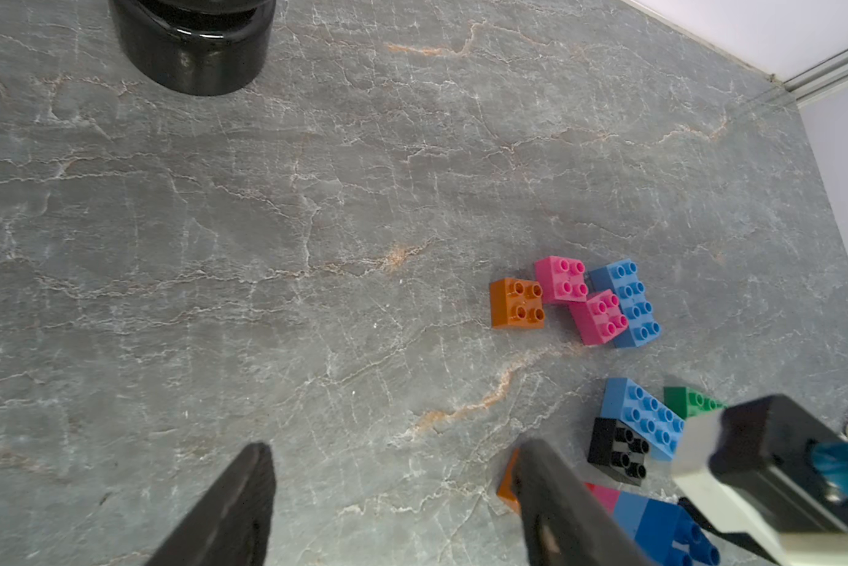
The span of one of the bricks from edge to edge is 1.5 inches.
